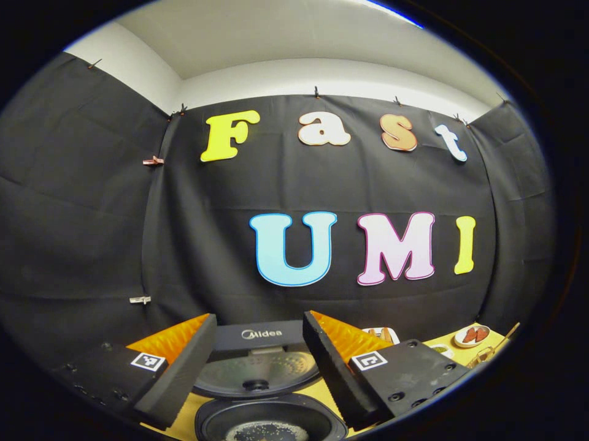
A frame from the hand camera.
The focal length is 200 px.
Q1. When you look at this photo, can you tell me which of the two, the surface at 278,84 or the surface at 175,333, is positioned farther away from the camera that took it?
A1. The surface at 278,84.

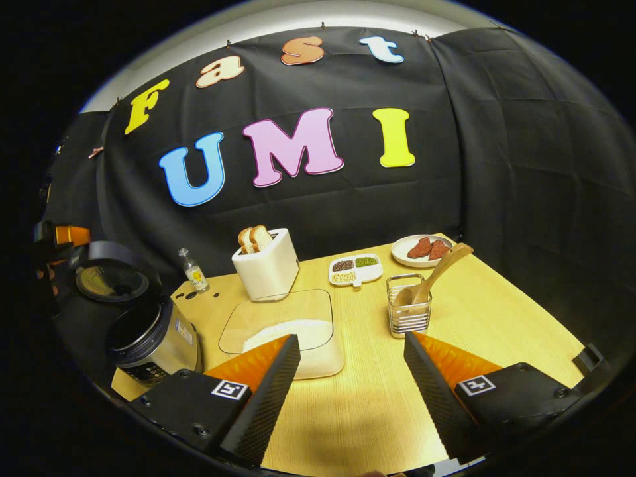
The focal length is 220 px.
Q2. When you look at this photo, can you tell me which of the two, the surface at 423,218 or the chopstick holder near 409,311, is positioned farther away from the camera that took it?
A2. The surface at 423,218.

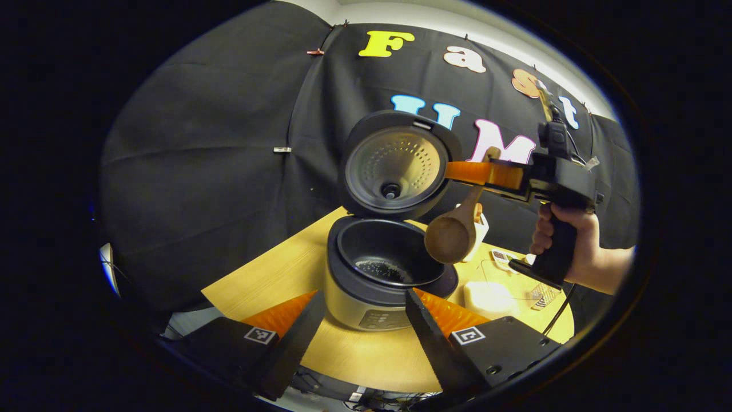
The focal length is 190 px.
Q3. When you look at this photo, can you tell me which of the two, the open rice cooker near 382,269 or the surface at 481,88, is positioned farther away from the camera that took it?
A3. The surface at 481,88.

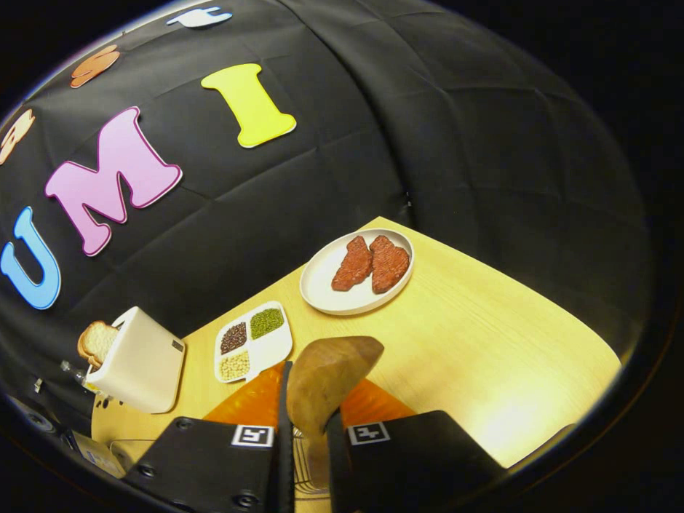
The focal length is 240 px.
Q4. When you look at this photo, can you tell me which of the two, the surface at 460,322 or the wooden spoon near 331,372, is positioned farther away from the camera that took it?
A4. The surface at 460,322.

